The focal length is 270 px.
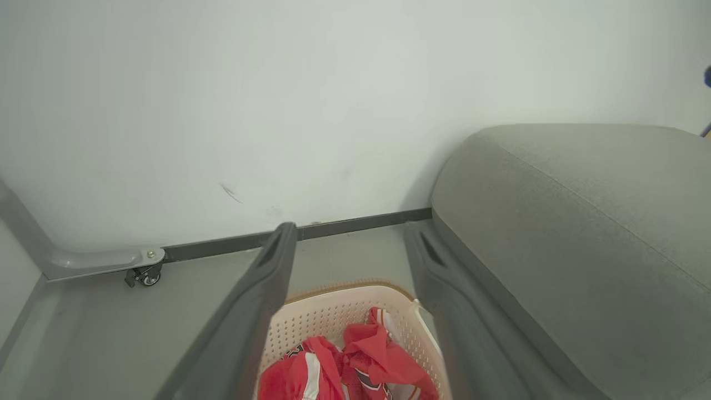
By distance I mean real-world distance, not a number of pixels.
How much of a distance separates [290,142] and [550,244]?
1.687 feet

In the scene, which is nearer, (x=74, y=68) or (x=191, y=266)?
(x=74, y=68)

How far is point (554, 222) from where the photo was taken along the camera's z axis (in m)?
0.456

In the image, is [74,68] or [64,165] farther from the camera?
[64,165]

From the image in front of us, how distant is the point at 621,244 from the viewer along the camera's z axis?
0.378 m

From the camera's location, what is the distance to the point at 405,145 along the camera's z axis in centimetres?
67.2

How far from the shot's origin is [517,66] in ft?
2.099

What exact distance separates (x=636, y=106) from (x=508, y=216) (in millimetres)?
873

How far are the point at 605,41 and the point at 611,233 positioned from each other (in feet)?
1.999

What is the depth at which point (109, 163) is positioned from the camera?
45.7 cm

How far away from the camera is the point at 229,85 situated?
45.8cm

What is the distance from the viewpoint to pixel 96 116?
41.2cm

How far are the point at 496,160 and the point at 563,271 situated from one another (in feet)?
0.774

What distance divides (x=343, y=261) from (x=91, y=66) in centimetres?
59.8

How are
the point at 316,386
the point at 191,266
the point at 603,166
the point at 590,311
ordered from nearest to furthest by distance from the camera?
the point at 316,386 < the point at 590,311 < the point at 603,166 < the point at 191,266

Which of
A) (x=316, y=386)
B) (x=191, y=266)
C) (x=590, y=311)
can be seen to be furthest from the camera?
(x=191, y=266)

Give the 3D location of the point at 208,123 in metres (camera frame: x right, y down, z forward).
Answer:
(-0.263, -0.124, 0.481)

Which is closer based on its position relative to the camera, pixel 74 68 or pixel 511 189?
pixel 74 68

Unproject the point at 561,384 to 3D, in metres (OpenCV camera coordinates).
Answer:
(0.392, 0.367, 0.498)

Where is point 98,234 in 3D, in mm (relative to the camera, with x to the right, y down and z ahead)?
(-512, 83, 521)

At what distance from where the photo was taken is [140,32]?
375 mm

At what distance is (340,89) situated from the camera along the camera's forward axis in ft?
1.740

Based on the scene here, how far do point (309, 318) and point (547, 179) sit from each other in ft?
1.575
